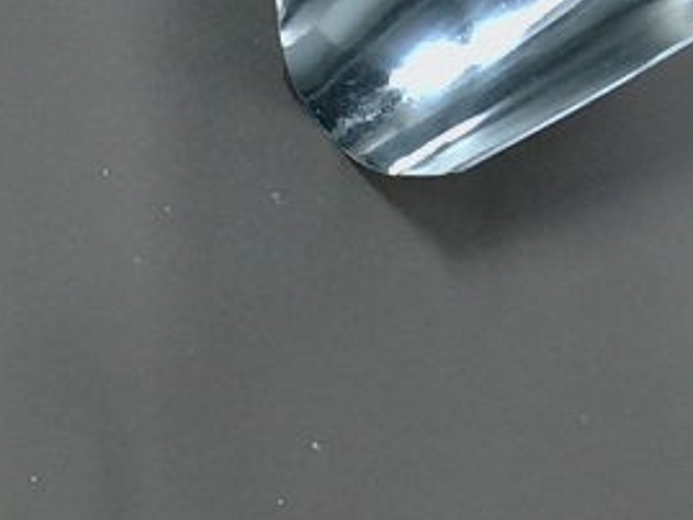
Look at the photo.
* **the spot at pixel (109, 451) depth (centimetres):** 29
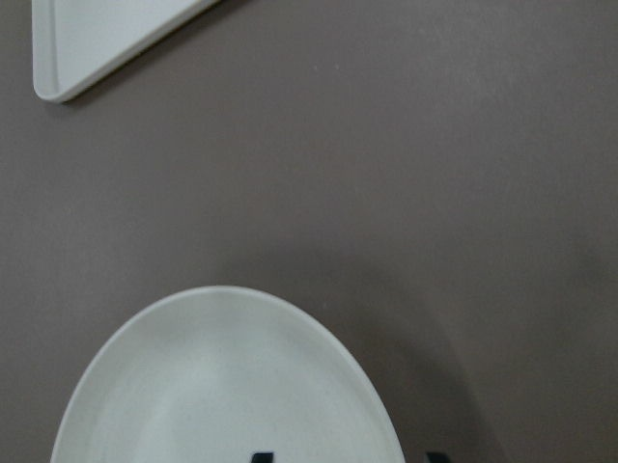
* **the spot at pixel (224, 290) depth (centimetres):** 24
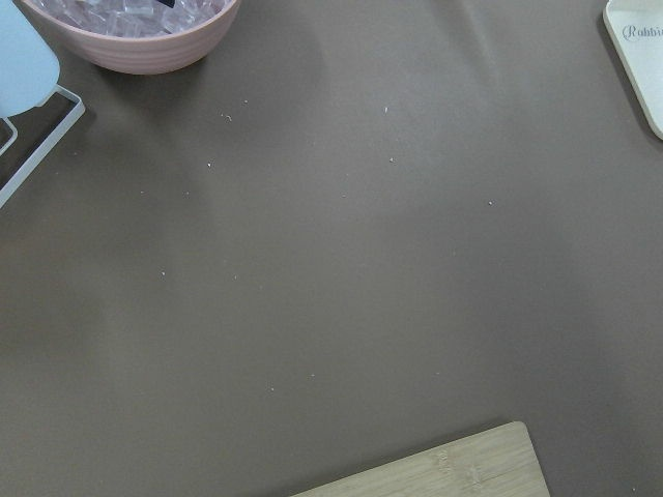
* **the spot at pixel (251, 435) depth (centimetres):** 39
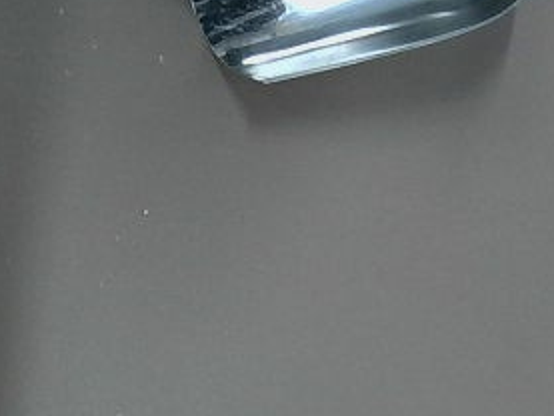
* **the spot at pixel (497, 183) depth (centimetres):** 40
